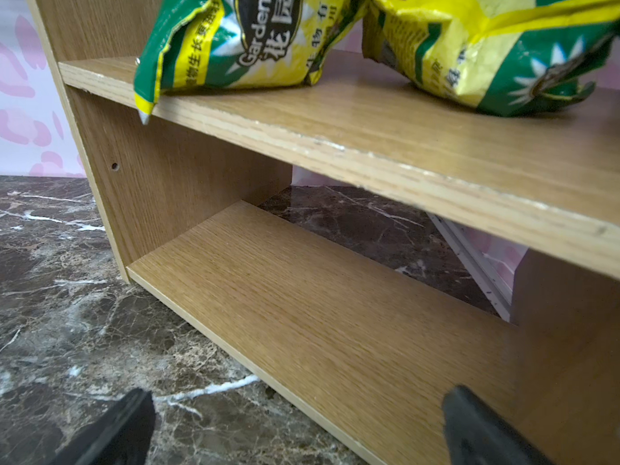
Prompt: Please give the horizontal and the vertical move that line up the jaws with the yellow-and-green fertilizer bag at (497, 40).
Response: 78 millimeters right / 99 millimeters up

